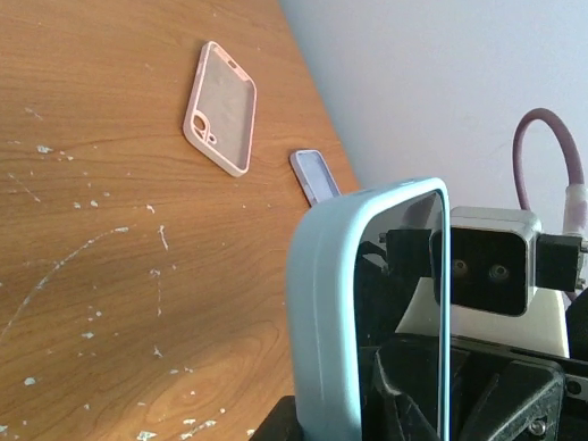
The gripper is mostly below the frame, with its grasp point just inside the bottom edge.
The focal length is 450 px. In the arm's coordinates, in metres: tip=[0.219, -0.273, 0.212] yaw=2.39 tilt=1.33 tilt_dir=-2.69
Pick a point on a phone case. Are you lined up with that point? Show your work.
Phone case: pixel (220, 111)
Where the gripper would land if it went straight down: left of the picture
Error right in the picture ≈ 0.054 m
Error up in the picture ≈ 0.380 m
Picture right, in the arm's axes = (cos(yaw), sin(yaw)) = (cos(2.39), sin(2.39)) = (-0.731, 0.683)
Picture up, in the arm's axes = (-sin(yaw), cos(yaw)) = (-0.683, -0.731)
Move = error right * picture right + error up * picture up = 0.054 * (-0.731, 0.683) + 0.380 * (-0.683, -0.731) = (-0.299, -0.241) m
New position = tip + move = (0.219, -0.273) + (-0.299, -0.241) = (-0.080, -0.514) m
Length of the move = sqrt((-0.299)^2 + (-0.241)^2) = 0.384 m
Lined up (within 0.02 m)? 0.384 >= 0.02, so no
